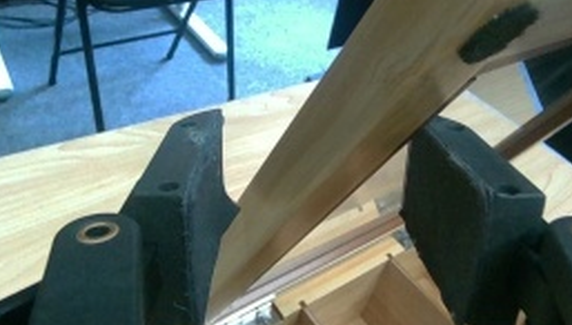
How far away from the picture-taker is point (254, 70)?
1714mm

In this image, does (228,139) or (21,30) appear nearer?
(228,139)

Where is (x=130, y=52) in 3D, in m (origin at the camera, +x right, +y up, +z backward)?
(-0.544, 0.385, -1.651)

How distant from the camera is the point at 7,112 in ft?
4.37

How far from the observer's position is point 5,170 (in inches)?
15.51

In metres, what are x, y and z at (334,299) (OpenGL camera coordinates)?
(0.029, -0.080, -0.290)

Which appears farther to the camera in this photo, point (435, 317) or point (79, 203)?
point (79, 203)

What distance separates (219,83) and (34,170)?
4.058ft

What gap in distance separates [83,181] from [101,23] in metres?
1.55

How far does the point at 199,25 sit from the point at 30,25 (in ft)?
1.99

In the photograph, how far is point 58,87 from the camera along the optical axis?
1.45 metres

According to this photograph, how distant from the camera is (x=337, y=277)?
0.931ft

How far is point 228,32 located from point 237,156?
1000 millimetres

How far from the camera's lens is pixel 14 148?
1238 millimetres

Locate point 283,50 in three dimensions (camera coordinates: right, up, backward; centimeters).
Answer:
(-0.9, 43.7, -185.6)

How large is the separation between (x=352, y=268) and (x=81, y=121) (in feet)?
4.08

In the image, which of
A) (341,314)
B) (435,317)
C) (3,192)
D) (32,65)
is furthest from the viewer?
(32,65)

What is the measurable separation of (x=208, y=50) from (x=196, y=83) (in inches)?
7.34

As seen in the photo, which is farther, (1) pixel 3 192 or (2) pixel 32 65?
(2) pixel 32 65

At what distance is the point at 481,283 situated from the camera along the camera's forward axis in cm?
8.0

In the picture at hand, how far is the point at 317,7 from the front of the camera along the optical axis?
7.260 ft

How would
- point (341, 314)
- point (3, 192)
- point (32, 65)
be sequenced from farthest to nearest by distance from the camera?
point (32, 65) > point (3, 192) > point (341, 314)

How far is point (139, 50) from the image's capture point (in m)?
1.67
